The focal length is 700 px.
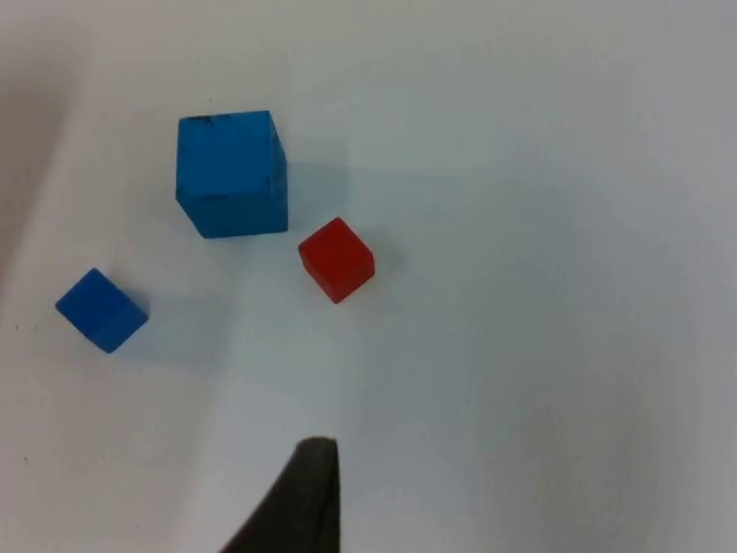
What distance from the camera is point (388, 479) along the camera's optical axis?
0.35 metres

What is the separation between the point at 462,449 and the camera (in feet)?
1.14

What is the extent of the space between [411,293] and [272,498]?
11.42 inches

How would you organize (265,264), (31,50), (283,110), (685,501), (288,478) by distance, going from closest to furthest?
(288,478)
(685,501)
(265,264)
(283,110)
(31,50)

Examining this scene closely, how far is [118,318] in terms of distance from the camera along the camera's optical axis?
366 millimetres

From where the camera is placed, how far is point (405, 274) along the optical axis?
0.39 metres

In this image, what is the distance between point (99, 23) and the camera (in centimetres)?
47.2

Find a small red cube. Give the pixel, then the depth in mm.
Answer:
(336, 259), 362 mm

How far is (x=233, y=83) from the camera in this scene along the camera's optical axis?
17.45 inches

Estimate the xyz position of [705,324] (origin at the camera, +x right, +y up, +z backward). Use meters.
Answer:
(0.171, -0.014, -0.359)

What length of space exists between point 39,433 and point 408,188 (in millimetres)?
240

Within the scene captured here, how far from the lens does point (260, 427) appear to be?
0.36 meters

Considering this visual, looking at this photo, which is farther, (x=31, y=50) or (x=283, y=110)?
(x=31, y=50)

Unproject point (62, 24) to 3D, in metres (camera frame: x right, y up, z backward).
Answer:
(-0.204, 0.182, -0.475)

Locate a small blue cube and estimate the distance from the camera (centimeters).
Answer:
[101, 309], 36.4 centimeters

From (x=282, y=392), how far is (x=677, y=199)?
23.7cm

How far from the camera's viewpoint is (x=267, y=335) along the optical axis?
0.38 m

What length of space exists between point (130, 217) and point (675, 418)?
316 mm

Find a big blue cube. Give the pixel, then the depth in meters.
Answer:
(232, 173), 0.359 meters
